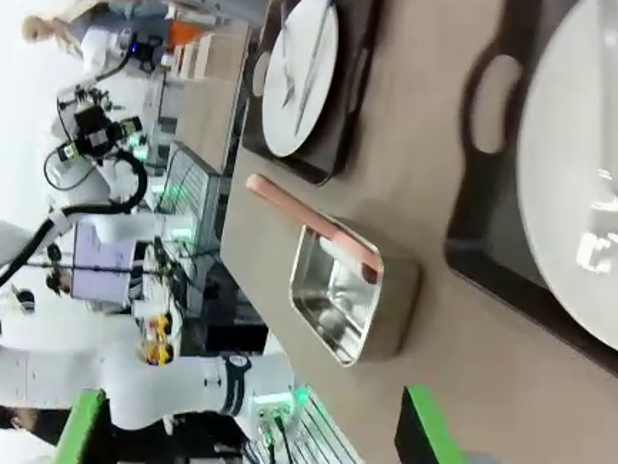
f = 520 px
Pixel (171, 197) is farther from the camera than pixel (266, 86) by 1.617 m.
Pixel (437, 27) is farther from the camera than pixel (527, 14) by 0.128 m.
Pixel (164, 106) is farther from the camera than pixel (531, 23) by 3.540 m.
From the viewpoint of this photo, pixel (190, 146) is 2.402 m away.
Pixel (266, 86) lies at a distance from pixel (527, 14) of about 0.579 m.
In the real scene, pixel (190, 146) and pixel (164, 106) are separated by 1.726 m, point to point.
